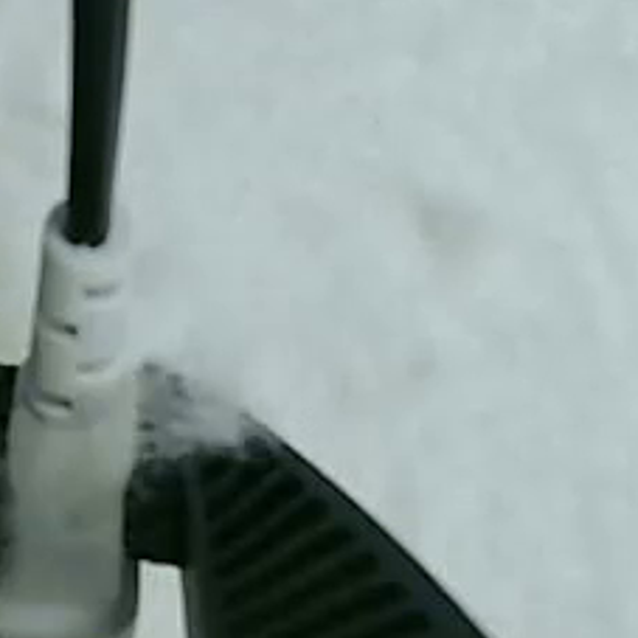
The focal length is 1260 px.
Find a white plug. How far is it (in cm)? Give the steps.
Position in the image: (63, 583)
Endpoints: (11, 429), (135, 451)
Size in pixels = √((135 - 11)² + (451 - 429)²) = 126 px
Actual size ≈ 1.2 cm
Depth = focal length · actual size / size in pixels = 1260 · 1.2 / 126 = 12.0 cm
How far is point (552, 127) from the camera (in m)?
0.164
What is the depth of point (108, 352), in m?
0.115
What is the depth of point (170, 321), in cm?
16.4
